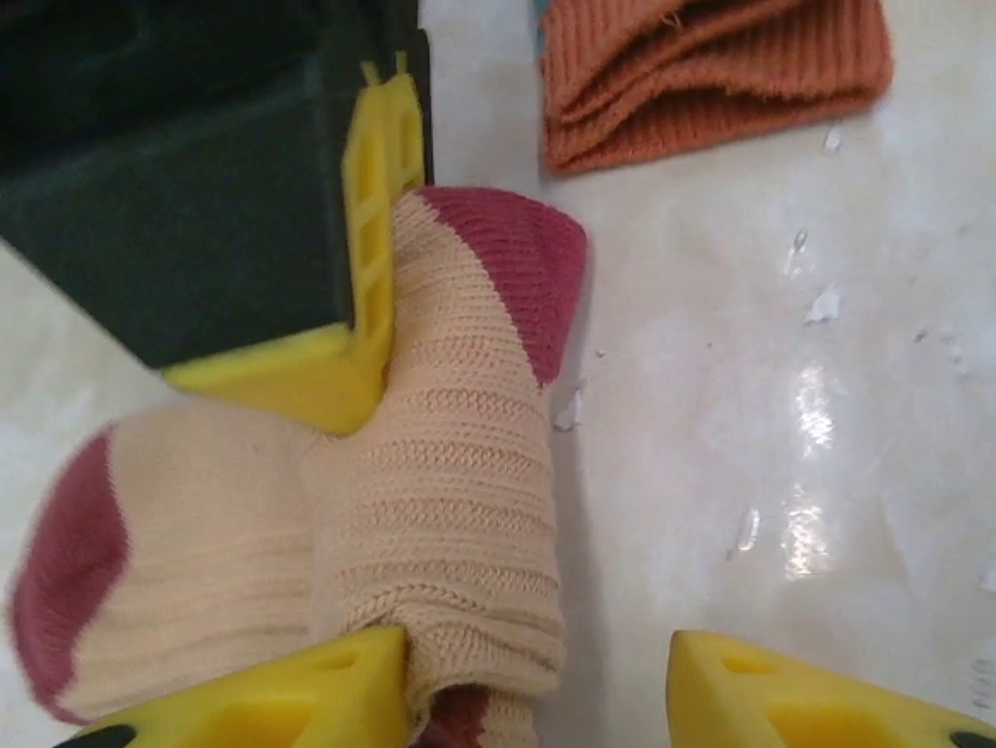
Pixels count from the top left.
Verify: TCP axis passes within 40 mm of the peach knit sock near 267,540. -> no
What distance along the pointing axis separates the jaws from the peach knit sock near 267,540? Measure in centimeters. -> 5.2
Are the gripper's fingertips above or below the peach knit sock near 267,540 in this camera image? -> below
